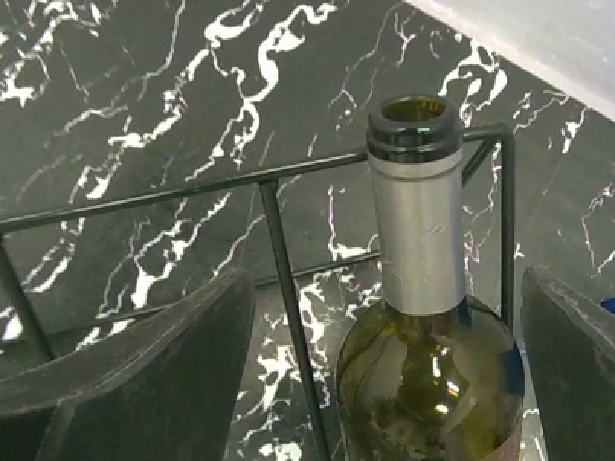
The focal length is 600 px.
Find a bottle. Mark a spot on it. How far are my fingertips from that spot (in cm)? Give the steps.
Where the fingertips would meet: pixel (385, 284), depth ~ 14.9 cm
Bottle: pixel (437, 429), depth ~ 20.6 cm
Ahead = object depth - fingertip depth = 20.6 - 14.9 = 5.7 cm
Right of the fingertips ~ 1.7 cm
Down from the fingertips ~ 5.8 cm
Total distance = sqrt(ahead**2 + right**2 + down**2) = sqrt(5.7**2 + 1.7**2 + 5.8**2) = 8.3 cm
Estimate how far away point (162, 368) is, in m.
0.089
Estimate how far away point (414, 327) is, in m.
0.202
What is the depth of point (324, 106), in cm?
42.4
